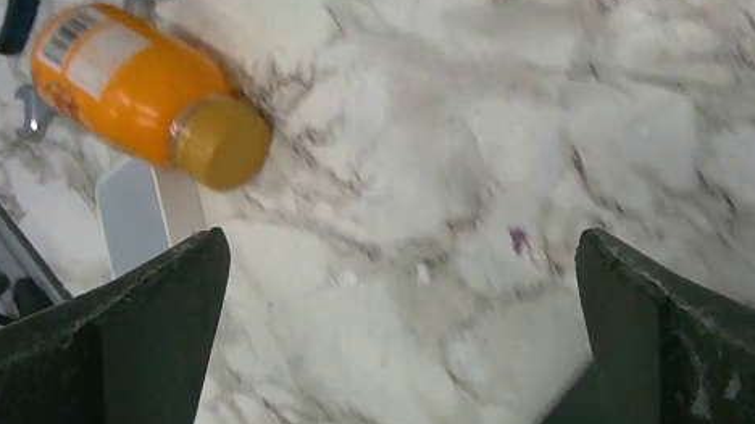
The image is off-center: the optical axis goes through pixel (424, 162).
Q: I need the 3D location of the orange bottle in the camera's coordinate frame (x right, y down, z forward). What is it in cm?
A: (-11.9, -3.0, 27.7)
